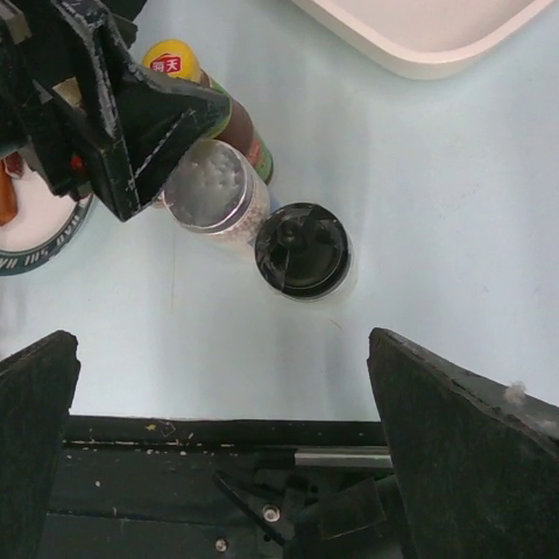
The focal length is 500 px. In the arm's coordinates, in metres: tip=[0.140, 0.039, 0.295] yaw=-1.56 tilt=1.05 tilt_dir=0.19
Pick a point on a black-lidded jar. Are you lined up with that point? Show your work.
Black-lidded jar: at (303, 249)
Where the gripper would land if lowered vertically: (326, 346)
Offset right in the image ≈ 0.000 m
Offset up in the image ≈ 0.060 m
Image right, in the arm's axes = (cos(yaw), sin(yaw)) = (cos(-1.56), sin(-1.56)) = (0.011, -1.000)
Image up, in the arm's axes = (-sin(yaw), cos(yaw)) = (1.000, 0.011)
Move = offset right * image right + offset up * image up = 0.000 * (0.011, -1.000) + 0.060 * (1.000, 0.011) = (0.060, 0.001) m
New position = tip + move = (0.140, 0.039) + (0.060, 0.001) = (0.200, 0.040) m
Distance to move = sqrt(0.060^2 + 0.001^2) = 0.060 m
Lined up (within 0.02 m)? 0.060 >= 0.02, so no
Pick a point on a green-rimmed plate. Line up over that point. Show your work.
Green-rimmed plate: at (11, 249)
Where the gripper would land if lowered vertically: (326, 346)
Offset right in the image ≈ -0.314 m
Offset up in the image ≈ 0.099 m
Image right, in the arm's axes = (cos(yaw), sin(yaw)) = (cos(-1.56), sin(-1.56)) = (0.011, -1.000)
Image up, in the arm's axes = (-sin(yaw), cos(yaw)) = (1.000, 0.011)
Move = offset right * image right + offset up * image up = -0.314 * (0.011, -1.000) + 0.099 * (1.000, 0.011) = (0.096, 0.315) m
New position = tip + move = (0.140, 0.039) + (0.096, 0.315) = (0.236, 0.354) m
Distance to move = sqrt(0.096^2 + 0.315^2) = 0.329 m
Lined up before moving (within 0.02 m)? 0.329 >= 0.02, so no
